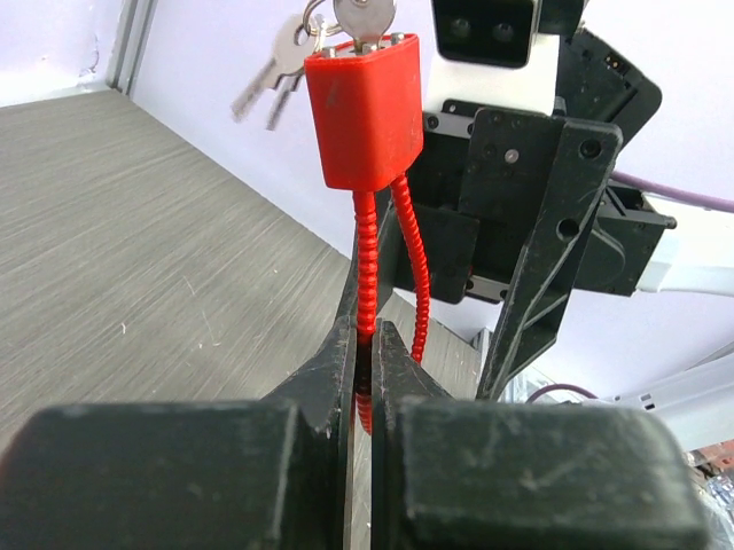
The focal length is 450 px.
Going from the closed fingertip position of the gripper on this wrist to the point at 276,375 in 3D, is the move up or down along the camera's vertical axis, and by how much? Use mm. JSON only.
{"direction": "down", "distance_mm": 88}

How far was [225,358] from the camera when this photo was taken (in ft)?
1.510

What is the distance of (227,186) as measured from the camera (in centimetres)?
66.4

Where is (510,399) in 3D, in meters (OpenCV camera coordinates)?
(0.216, 0.183, 0.670)

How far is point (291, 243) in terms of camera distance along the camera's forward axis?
65.2 cm

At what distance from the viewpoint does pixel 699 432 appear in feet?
1.228

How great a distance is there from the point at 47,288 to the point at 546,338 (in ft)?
1.399

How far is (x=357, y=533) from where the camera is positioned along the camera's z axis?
1.335ft

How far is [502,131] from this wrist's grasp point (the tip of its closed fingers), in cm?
11.1

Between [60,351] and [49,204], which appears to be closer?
[60,351]

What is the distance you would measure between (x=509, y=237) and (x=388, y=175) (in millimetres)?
133

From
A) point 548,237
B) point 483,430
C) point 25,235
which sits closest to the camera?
point 483,430

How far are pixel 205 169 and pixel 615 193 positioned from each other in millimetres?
555

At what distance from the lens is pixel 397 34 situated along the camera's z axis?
0.101 m

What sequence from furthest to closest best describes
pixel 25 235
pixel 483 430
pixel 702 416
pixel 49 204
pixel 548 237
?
pixel 49 204, pixel 25 235, pixel 702 416, pixel 548 237, pixel 483 430

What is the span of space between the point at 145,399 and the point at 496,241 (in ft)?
1.080

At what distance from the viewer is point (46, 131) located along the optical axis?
543 mm

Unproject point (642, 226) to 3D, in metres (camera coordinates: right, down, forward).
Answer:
(0.164, -0.030, 0.265)

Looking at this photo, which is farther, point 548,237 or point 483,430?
point 548,237

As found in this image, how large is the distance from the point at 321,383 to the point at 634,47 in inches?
24.31

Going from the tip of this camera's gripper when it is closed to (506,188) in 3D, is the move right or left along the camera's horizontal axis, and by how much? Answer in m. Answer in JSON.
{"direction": "right", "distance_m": 0.066}

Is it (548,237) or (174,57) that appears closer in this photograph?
(548,237)

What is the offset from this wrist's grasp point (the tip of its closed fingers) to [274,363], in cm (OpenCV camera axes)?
(-9.8, 7.7, 33.9)

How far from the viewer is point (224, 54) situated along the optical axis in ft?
2.169

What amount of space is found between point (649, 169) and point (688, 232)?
370mm

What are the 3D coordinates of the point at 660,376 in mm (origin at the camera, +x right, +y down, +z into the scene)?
(483, 164, 732)

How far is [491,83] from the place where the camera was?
205 millimetres
